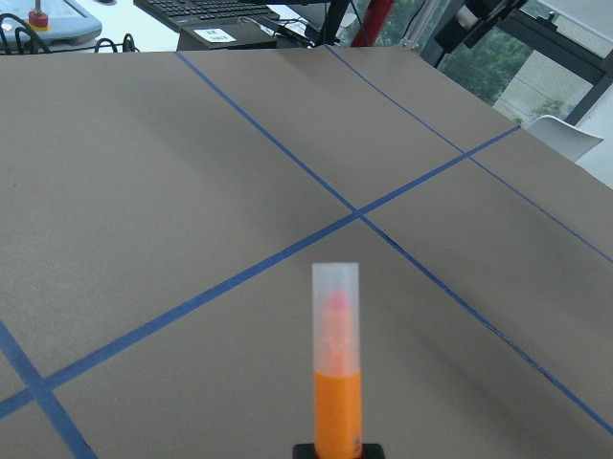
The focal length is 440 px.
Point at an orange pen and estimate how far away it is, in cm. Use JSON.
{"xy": [335, 279], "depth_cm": 14.1}
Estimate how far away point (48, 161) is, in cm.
43.3
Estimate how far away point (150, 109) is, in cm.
56.3
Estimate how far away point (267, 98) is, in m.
0.71
